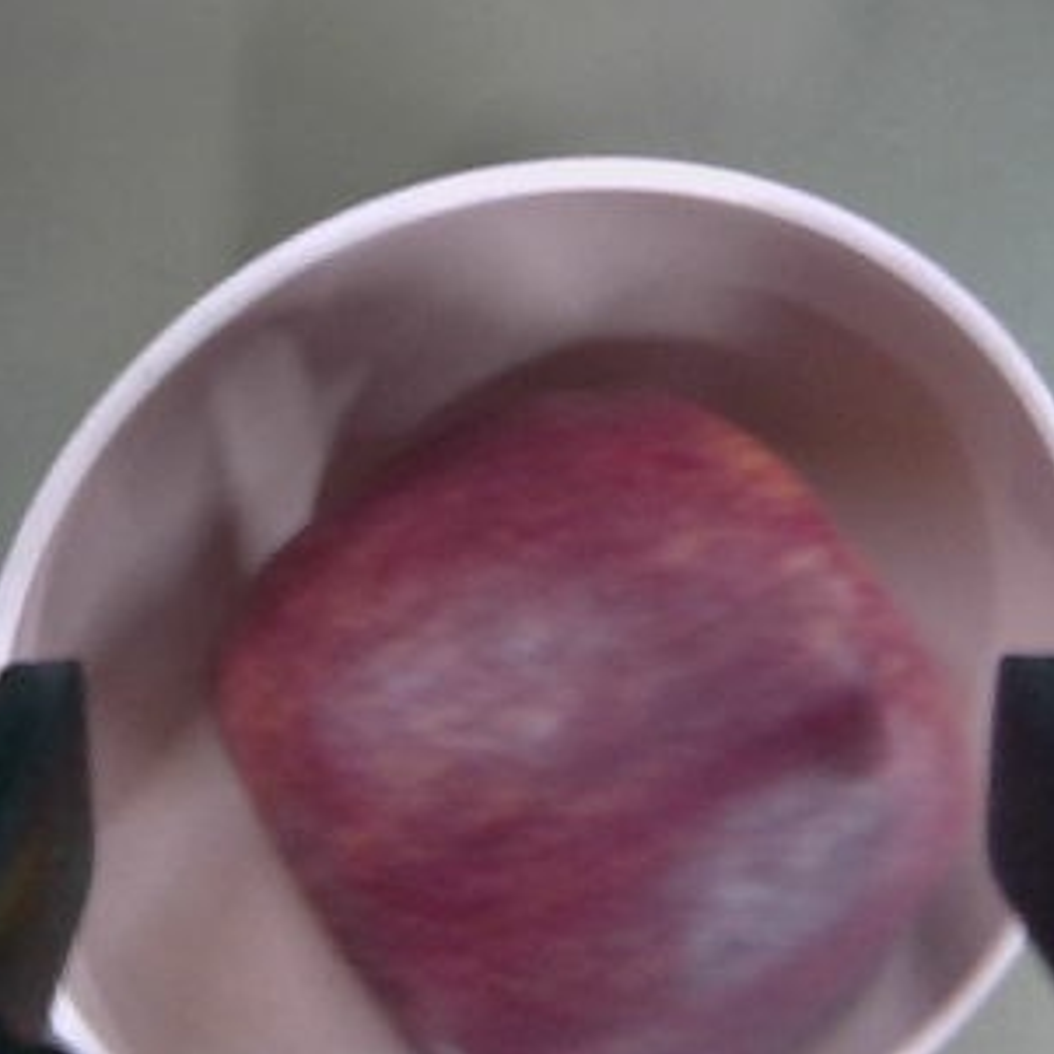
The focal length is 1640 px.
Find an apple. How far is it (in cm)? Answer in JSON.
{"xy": [604, 758], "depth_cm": 16.7}
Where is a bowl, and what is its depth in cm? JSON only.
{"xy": [733, 292], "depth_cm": 19.0}
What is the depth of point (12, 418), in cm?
20.6
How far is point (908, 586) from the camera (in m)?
0.201
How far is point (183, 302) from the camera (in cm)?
20.6
